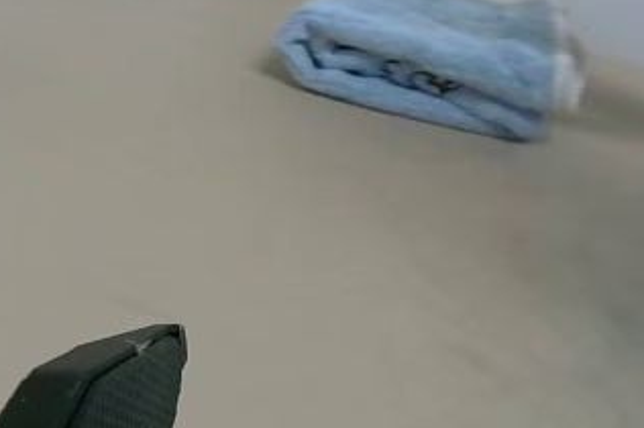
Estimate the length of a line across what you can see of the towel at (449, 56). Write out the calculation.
Physical span ≈ 15.7 cm
Opposite edges: (281, 29), (582, 78)
Span in the image = √((582 - 281)² + (78 - 29)²) = 305 px
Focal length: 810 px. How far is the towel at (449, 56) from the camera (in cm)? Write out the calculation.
Distance = focal length · physical span / span in the image = 810 · 15.7 / 305 = 41.7 cm
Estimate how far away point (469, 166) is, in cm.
36.8
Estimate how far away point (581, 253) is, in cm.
30.9
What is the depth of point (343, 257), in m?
0.267
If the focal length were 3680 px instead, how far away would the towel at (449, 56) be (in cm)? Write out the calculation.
Distance = focal length · physical span / span in the image = 3680 · 15.7 / 305 = 189.4 cm
